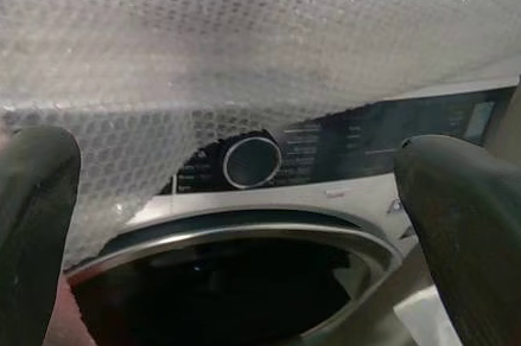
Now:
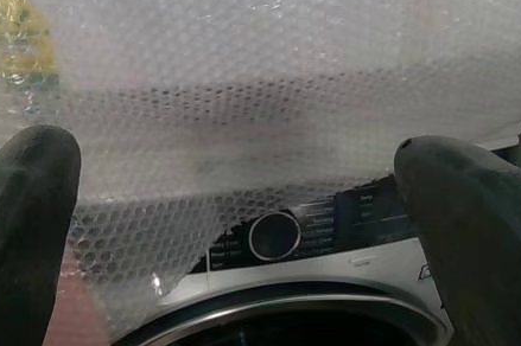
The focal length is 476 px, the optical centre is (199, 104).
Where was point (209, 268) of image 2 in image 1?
[175, 190]
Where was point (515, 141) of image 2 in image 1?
[514, 82]
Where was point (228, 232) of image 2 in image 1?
[201, 154]
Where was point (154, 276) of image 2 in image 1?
[118, 201]
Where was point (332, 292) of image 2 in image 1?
[302, 221]
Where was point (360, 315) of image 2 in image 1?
[324, 244]
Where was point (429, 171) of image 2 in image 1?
on the gripper
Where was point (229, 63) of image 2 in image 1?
out of view
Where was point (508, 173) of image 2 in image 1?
on the gripper
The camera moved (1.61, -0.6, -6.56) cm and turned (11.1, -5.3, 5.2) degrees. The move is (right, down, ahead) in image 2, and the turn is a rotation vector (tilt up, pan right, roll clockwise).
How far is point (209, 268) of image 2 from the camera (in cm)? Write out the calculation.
Match in image 1: (175, 190)
Lens distortion: small
Without the rotation = (175, 190) rotated by (-11.1, 5.3, -5.2) degrees = (232, 290)
Disparity in x = 232 - 209 = 23 px
Pixels from centre = 232 - 199 = 33 px
Depth = (focal length * move right - pixels from centre * move ahead) / disparity = (476 * 1.61 - 33 * (-6.56)) / 23 = (766.36 - (-216.48)) / 23 = 982.84 / 23 = 42.7 cm
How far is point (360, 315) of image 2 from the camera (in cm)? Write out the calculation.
Match in image 1: (324, 244)
Lens distortion: small
Without the rotation = (324, 244) rotated by (-11.1, 5.3, -5.2) degrees = (403, 342)
Disparity in x = 403 - 360 = 43 px
Pixels from centre = 403 - 199 = 204 px
Depth = (focal length * move right - pixels from centre * move ahead) / disparity = (476 * 1.61 - 204 * (-6.56)) / 43 = (766.36 - (-1338.24)) / 43 = 2104.6 / 43 = 48.9 cm
